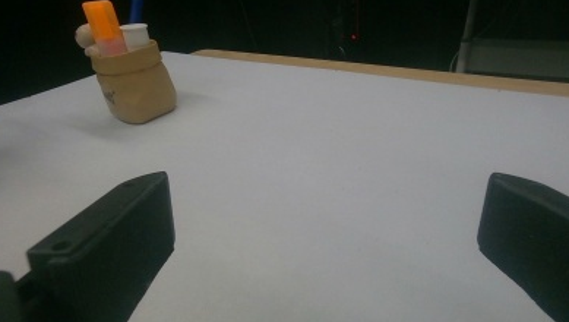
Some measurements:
In this picture, how far from the camera is point (22, 227)?
A: 23.0 cm
B: 4.9 cm
C: 2.3 cm
D: 10.7 cm
A: 23.0 cm
camera to point (502, 312) distance pls
A: 1.9 cm
B: 7.2 cm
C: 3.7 cm
D: 14.0 cm
D: 14.0 cm
How much distance separates the camera from point (0, 171)?
A: 15.2 cm
B: 30.4 cm
C: 61.0 cm
B: 30.4 cm
Can you tell if point (479, 270) is more than 7.9 cm away from the camera?
A: Yes
B: No
A: Yes
Camera-wise, point (524, 6) or point (193, 199), which is closer?
A: point (193, 199)
B: point (524, 6)
A: point (193, 199)
What's the depth of point (506, 41) in this frame?
A: 214.6 cm
B: 320.2 cm
C: 477.8 cm
D: 143.9 cm
D: 143.9 cm
What's the 3D distance point (524, 6) to point (193, 199)?
A: 194.2 cm
B: 97.7 cm
A: 194.2 cm
What is the direct line distance between point (506, 41) and point (22, 227)?
A: 181.4 cm
B: 318.5 cm
A: 181.4 cm
